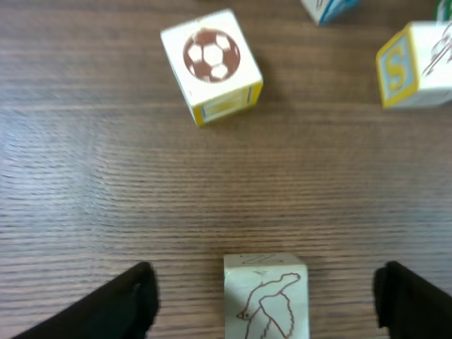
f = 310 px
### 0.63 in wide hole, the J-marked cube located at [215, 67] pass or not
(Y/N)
N

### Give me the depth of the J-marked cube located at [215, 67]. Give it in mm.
roughly 114 mm

